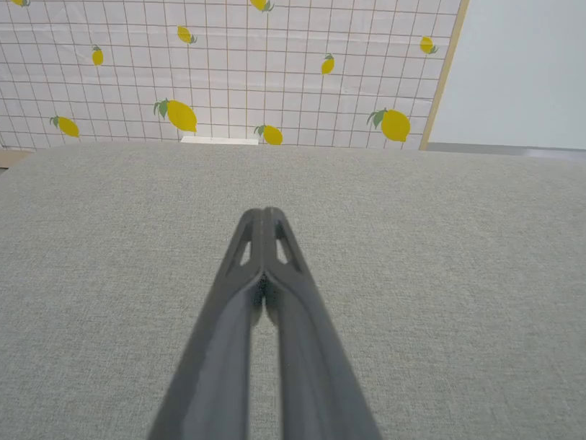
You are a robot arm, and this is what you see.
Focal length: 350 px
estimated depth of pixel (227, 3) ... 0.777m
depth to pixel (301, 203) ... 0.350m
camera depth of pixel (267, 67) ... 0.873m
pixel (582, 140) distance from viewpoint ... 1.259m
